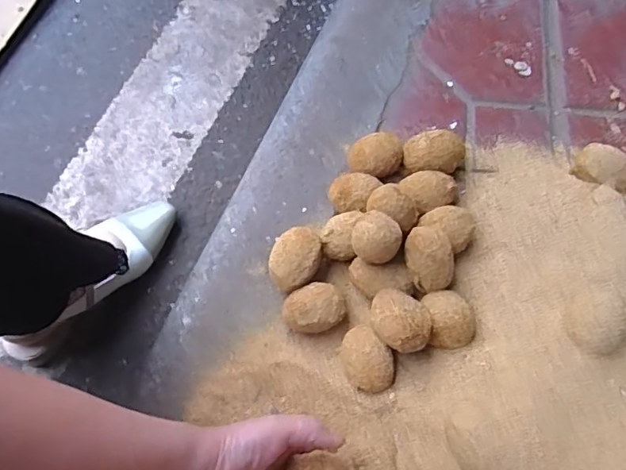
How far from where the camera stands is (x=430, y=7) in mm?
703

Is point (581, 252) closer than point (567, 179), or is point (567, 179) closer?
point (581, 252)

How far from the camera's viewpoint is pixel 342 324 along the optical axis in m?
0.522

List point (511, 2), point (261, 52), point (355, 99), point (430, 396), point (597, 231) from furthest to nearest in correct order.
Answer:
point (261, 52) > point (511, 2) > point (355, 99) > point (597, 231) > point (430, 396)

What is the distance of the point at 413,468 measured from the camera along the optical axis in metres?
0.448

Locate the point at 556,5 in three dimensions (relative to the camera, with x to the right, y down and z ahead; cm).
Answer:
(33.5, -31.6, 71.3)

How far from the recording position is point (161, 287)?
2.151ft

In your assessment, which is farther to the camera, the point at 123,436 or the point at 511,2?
the point at 511,2

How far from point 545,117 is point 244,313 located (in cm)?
43.4

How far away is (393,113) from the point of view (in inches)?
25.03

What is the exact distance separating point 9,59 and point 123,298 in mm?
407

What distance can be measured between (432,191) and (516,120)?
180 millimetres

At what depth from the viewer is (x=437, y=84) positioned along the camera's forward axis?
2.132ft

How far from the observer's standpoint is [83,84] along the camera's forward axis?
0.761 m

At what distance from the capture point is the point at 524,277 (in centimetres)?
51.3

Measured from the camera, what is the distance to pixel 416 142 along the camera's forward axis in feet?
1.882

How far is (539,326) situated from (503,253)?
92 millimetres

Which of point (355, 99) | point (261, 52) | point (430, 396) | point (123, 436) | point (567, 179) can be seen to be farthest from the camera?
point (261, 52)

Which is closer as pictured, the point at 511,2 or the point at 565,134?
the point at 565,134

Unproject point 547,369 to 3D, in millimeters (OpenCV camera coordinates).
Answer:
(202, 116, 446)

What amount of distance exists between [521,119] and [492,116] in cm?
3.6

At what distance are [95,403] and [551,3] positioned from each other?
738mm

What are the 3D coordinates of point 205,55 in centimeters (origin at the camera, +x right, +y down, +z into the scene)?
(-16.4, -27.4, 79.1)
